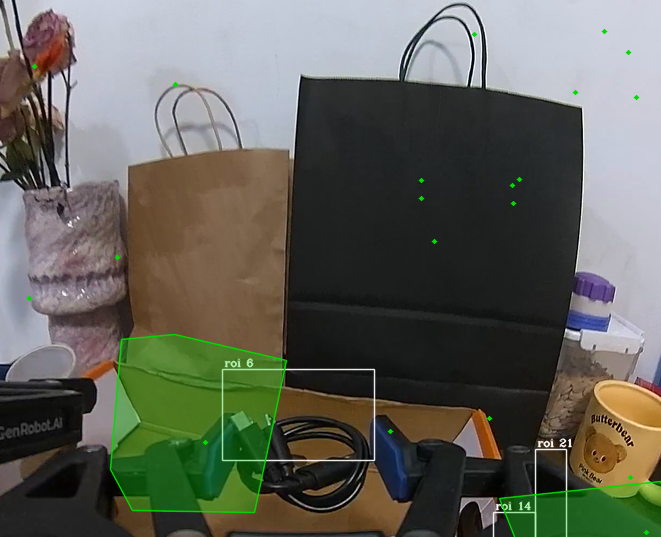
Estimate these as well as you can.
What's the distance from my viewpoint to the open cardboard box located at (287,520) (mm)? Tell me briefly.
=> Estimated at 250 mm.
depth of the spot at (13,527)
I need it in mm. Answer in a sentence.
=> That's 39 mm.
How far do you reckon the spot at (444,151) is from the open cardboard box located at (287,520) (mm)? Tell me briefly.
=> Approximately 318 mm.
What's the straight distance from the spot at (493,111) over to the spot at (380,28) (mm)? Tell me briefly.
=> Roughly 192 mm in a straight line.
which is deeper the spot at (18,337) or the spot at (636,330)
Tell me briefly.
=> The spot at (18,337).
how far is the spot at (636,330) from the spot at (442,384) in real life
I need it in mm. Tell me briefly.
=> Estimated: 235 mm.
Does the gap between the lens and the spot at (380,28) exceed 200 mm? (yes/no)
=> yes
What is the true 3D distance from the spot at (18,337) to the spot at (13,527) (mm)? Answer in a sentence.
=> My estimate is 745 mm.
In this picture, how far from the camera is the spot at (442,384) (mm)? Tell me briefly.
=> 350 mm.
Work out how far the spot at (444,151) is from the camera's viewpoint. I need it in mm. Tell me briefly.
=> Approximately 320 mm.
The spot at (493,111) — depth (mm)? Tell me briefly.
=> Roughly 307 mm from the viewpoint.
